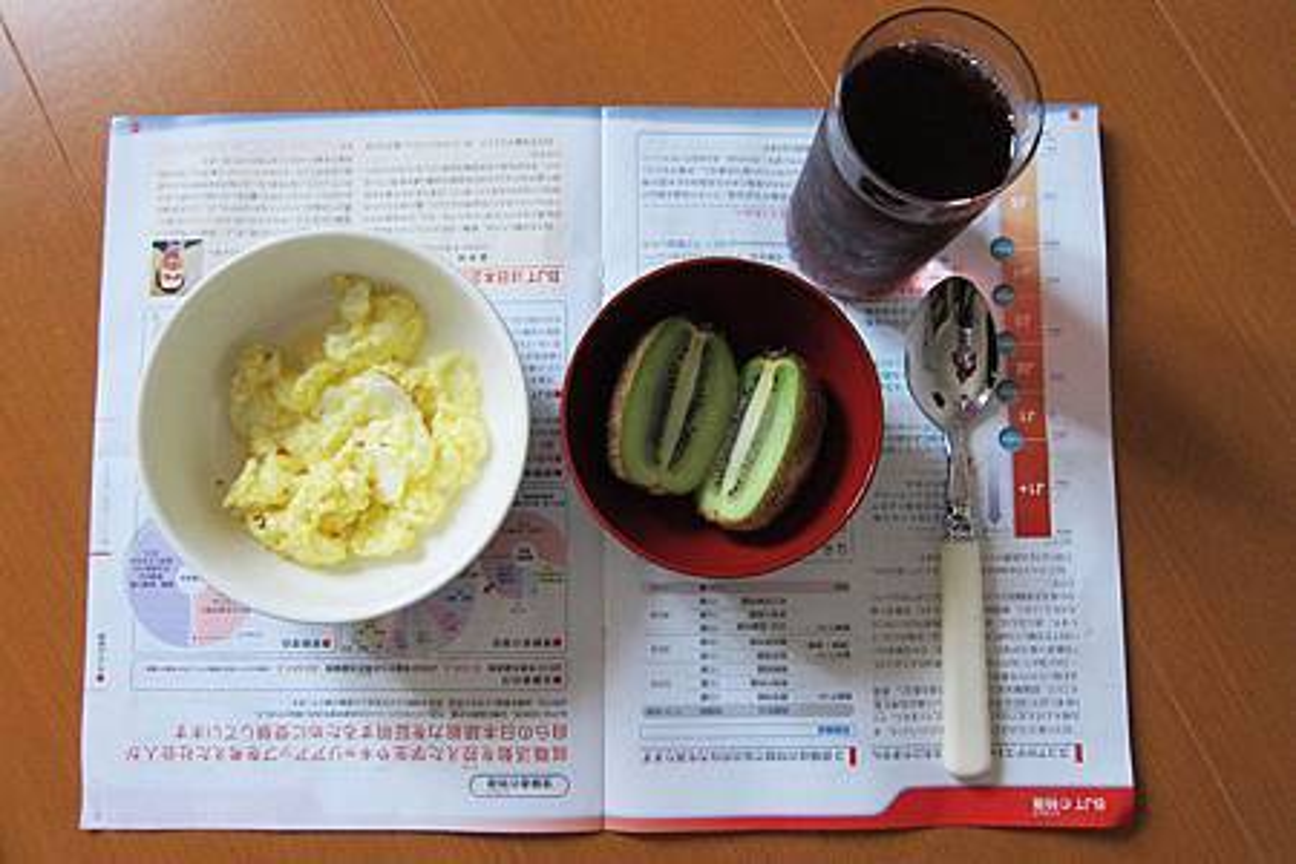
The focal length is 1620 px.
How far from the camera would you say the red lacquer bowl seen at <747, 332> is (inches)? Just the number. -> 25.4
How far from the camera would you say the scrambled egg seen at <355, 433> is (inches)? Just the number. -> 24.8
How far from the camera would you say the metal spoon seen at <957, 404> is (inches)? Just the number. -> 25.6
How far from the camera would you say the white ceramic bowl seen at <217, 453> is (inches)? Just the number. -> 25.1
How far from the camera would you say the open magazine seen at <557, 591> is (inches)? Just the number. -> 25.7
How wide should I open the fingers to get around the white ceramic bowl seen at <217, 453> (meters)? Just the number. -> 0.151
